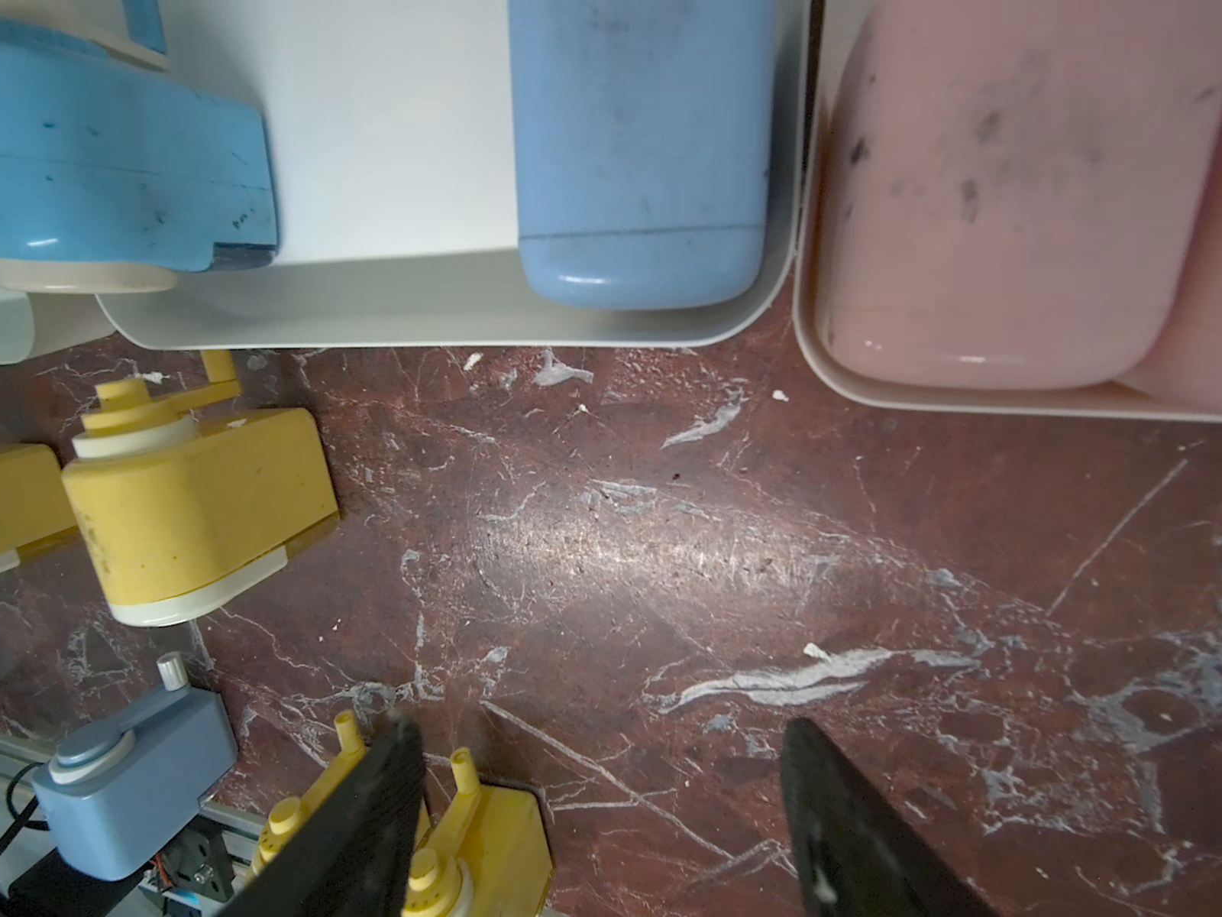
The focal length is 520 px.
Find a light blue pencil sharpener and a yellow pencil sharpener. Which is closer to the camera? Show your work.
Light blue pencil sharpener: pixel (130, 775), depth ≈ 29.1 cm
Yellow pencil sharpener: pixel (201, 501), depth ≈ 19.7 cm
Compare the depths: 19.7 < 29.1
Closer to the camera: yellow pencil sharpener
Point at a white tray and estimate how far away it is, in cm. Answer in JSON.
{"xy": [374, 81], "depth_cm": 19.1}
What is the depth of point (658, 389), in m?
0.20
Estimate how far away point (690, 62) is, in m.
0.10
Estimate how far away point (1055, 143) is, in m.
0.08
